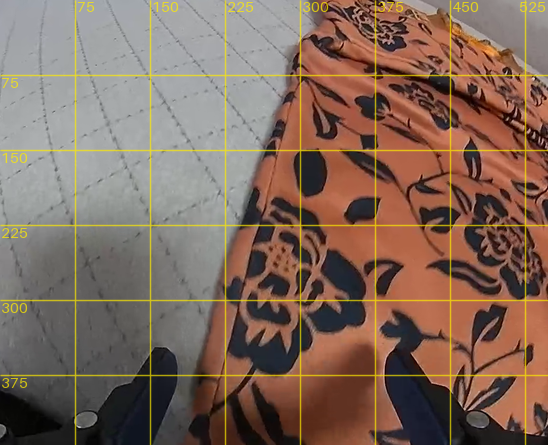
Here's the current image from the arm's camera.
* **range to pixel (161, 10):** 257 millimetres
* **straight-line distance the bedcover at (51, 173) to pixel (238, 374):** 149 millimetres
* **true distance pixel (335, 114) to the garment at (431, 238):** 98 millimetres
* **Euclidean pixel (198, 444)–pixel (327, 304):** 78 millimetres
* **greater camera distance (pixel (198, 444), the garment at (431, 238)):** the garment at (431, 238)
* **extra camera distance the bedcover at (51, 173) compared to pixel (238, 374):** 42 millimetres
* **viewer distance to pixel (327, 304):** 138 millimetres
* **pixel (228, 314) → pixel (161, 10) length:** 286 millimetres
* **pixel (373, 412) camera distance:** 113 millimetres
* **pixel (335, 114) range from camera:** 205 millimetres
